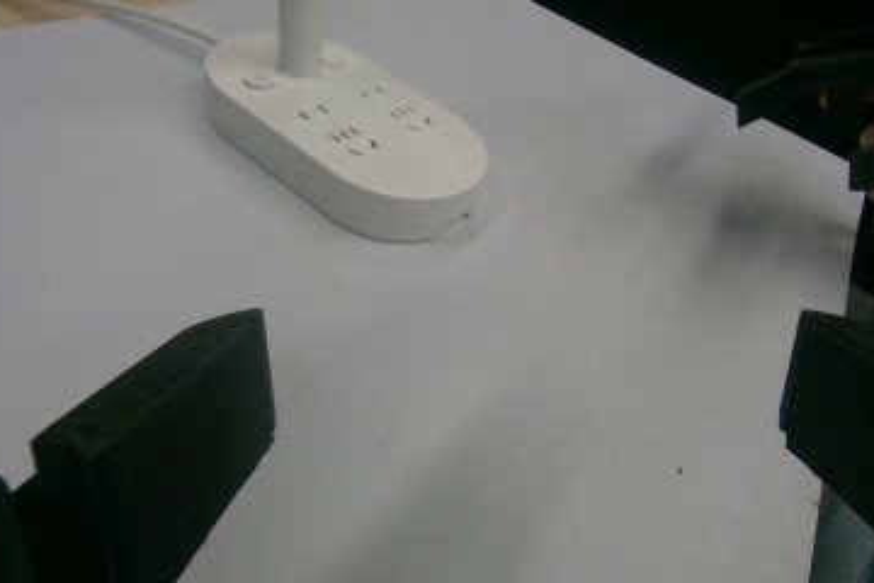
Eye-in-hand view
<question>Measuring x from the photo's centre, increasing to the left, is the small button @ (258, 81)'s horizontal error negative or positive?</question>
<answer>positive</answer>
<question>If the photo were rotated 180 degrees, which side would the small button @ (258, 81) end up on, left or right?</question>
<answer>right</answer>
